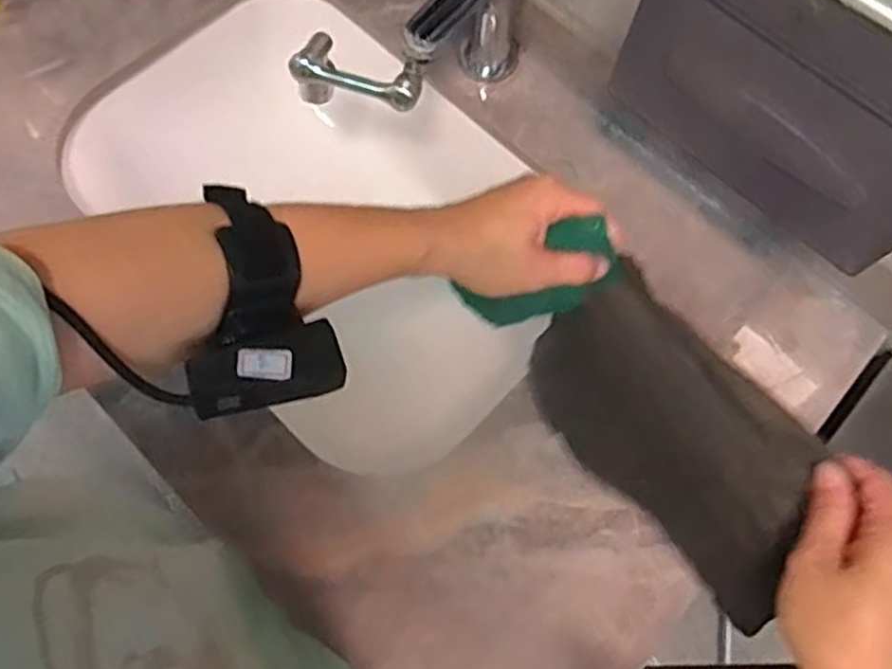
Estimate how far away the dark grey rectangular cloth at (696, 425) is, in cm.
43.4
